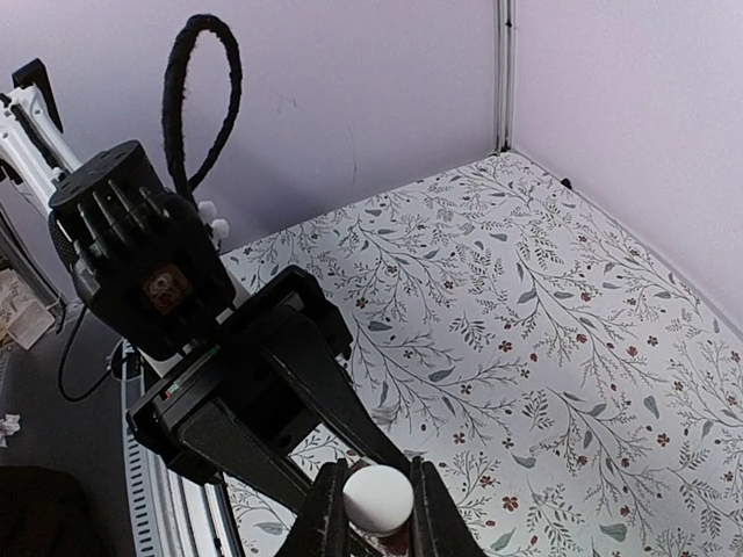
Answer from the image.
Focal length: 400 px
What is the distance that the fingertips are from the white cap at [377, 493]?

approx. 17 mm

